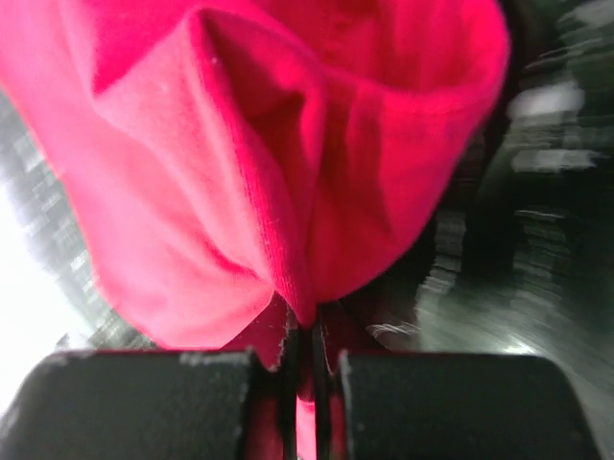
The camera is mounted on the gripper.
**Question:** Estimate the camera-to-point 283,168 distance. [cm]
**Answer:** The camera is 10.8 cm from point 283,168.

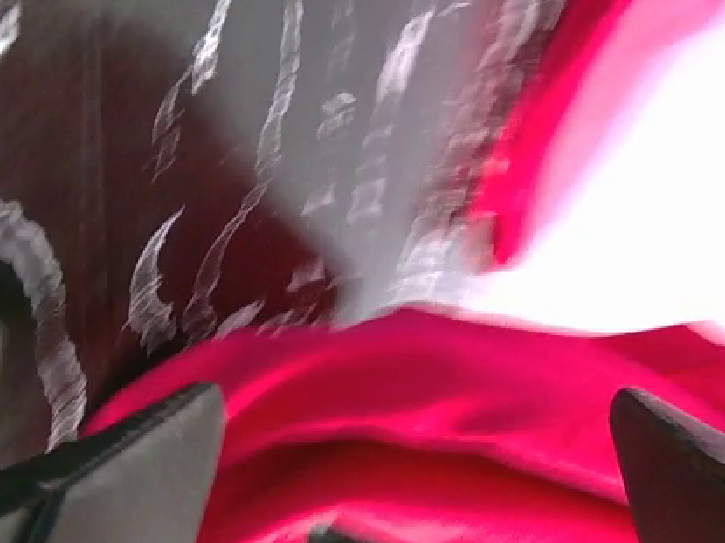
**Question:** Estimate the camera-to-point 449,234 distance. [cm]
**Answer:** The camera is 47.4 cm from point 449,234.

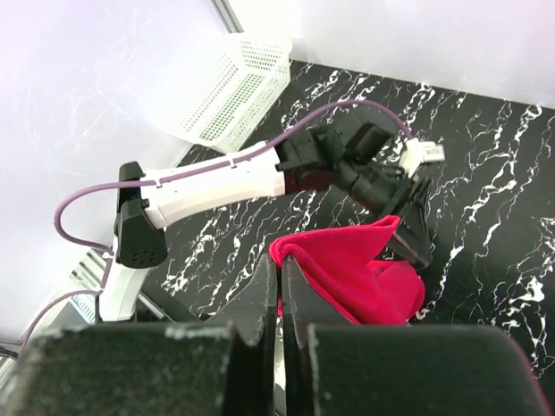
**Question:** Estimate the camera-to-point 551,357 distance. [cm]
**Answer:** The camera is 48.4 cm from point 551,357.

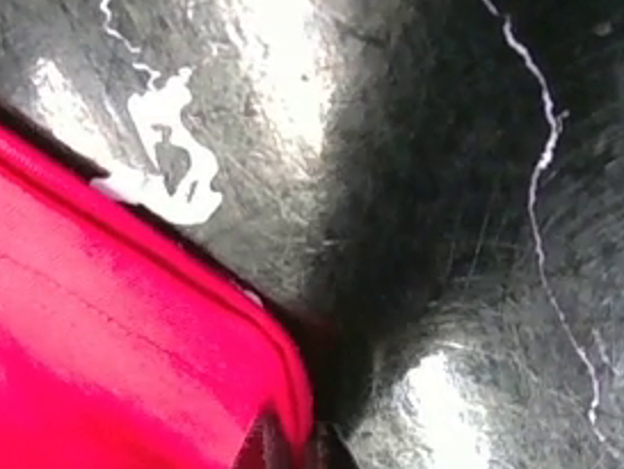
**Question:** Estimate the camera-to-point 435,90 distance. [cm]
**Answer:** The camera is 10.5 cm from point 435,90.

